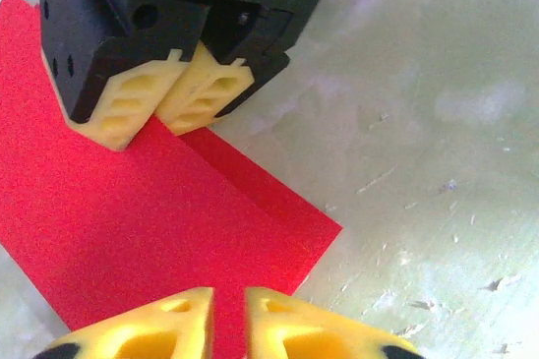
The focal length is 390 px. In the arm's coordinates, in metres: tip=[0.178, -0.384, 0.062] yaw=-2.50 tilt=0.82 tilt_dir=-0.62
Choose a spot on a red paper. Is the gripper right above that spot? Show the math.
Red paper: at (111, 231)
Spot straight below the gripper: (264, 278)
Error right in the picture ≈ -0.064 m
Error up in the picture ≈ 0.016 m
Picture right, in the arm's axes = (cos(yaw), sin(yaw)) = (cos(-2.50), sin(-2.50)) = (-0.801, -0.598)
Picture up, in the arm's axes = (-sin(yaw), cos(yaw)) = (0.598, -0.801)
Move = error right × picture right + error up × picture up = -0.064 × (-0.801, -0.598) + 0.016 × (0.598, -0.801) = (0.061, 0.025) m
Target = tip + move = (0.178, -0.384) + (0.061, 0.025) = (0.239, -0.359) m
Distance to move = √(0.061² + 0.025²) = 0.066 m
Lined up (within 0.02 m)? 0.066 ≥ 0.02, so no
